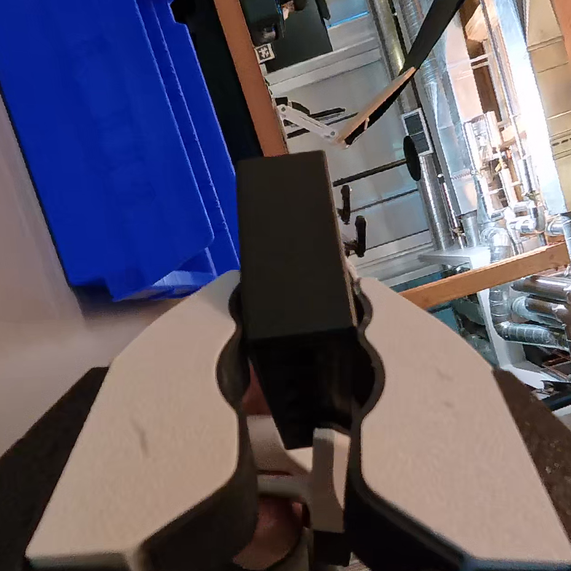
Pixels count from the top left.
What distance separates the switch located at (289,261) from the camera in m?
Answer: approx. 0.114 metres
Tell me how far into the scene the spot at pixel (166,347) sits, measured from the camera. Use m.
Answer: approx. 0.098 metres
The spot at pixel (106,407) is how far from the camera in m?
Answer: approx. 0.084 metres
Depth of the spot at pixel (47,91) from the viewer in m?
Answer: approx. 0.324 metres
